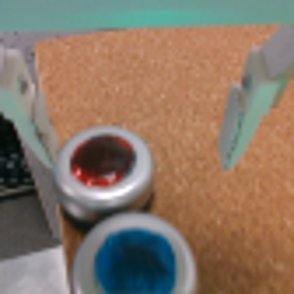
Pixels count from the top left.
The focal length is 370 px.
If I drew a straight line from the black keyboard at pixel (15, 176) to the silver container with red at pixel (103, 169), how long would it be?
approx. 173.2 cm
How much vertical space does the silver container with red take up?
approx. 4.2 cm
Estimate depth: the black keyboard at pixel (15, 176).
approx. 184.0 cm
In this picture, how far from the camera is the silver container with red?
approx. 23.6 cm
